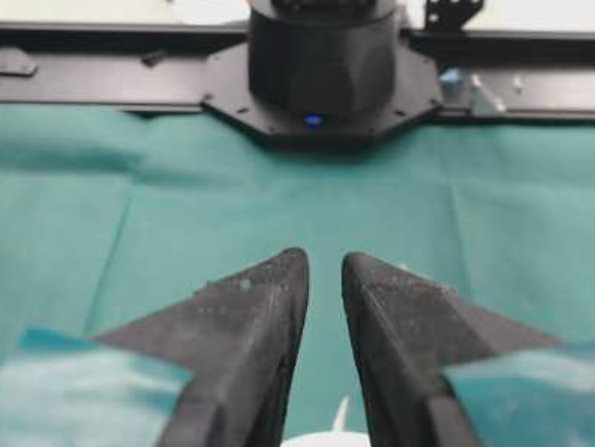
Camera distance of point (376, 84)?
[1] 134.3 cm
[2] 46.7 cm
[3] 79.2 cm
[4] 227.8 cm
[3]
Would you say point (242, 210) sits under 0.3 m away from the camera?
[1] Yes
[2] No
[2]
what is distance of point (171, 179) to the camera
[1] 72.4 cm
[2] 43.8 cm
[1]
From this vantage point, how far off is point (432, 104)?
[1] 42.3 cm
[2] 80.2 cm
[2]
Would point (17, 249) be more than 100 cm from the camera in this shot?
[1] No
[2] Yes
[1]
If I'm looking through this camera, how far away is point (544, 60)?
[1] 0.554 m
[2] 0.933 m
[2]
